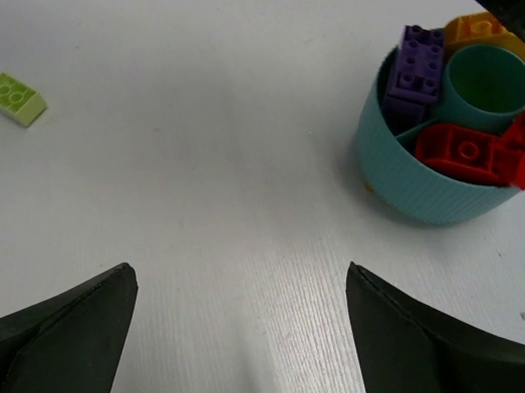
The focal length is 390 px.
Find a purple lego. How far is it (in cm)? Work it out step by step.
Position in the image: (416, 73)
Edges: (395, 59), (442, 68)
Size in the image = √((442 − 395)² + (68 − 59)²) = 48 px
True size ≈ 3.3 cm
Depth = focal length × true size ÷ size in the image = 390 × 3.3 ÷ 48 = 26.8 cm
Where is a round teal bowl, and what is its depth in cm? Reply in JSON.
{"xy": [419, 191], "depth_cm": 30.0}
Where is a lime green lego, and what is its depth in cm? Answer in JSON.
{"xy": [8, 94], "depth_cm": 38.0}
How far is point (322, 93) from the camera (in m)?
0.411
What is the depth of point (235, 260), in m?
0.347
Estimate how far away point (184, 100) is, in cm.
40.5
